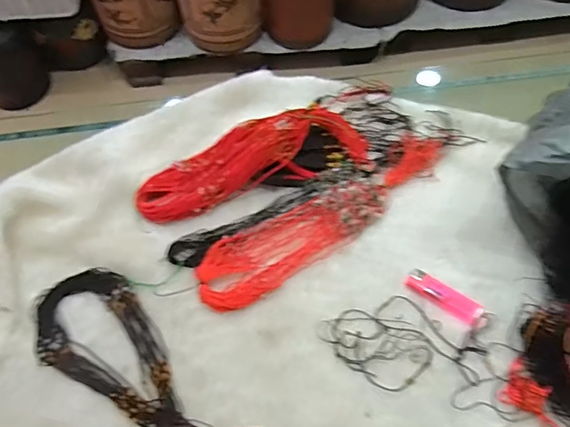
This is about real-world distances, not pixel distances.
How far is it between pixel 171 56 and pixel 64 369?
5.084 ft

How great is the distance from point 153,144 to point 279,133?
0.548 ft

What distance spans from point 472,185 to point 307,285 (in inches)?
9.49

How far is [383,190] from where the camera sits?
0.560 meters

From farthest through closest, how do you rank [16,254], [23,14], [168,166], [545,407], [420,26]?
[420,26], [23,14], [168,166], [16,254], [545,407]

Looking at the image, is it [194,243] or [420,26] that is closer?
[194,243]

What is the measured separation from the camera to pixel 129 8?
1649mm

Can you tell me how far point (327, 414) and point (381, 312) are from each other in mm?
117

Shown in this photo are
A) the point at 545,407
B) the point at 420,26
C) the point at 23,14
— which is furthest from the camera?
the point at 420,26

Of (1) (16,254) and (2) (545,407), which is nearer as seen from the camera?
(2) (545,407)

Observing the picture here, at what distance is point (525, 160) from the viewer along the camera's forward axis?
43.5 cm

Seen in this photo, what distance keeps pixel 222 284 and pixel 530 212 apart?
337mm

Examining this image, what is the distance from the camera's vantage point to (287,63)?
6.167 ft

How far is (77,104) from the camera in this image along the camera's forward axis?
191.2cm

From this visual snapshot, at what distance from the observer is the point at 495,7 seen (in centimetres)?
185.9

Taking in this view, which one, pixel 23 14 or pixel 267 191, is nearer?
pixel 267 191

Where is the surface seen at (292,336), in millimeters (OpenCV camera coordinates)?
(7, 126, 495)

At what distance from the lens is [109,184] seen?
0.571 m

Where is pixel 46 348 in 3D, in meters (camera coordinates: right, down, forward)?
(-0.243, 0.138, 0.491)

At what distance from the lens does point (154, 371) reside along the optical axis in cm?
47.3

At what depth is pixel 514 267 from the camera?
1.695 ft

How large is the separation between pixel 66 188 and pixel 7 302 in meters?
0.146

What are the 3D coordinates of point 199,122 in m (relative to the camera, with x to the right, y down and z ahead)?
(-0.115, -0.122, 0.641)
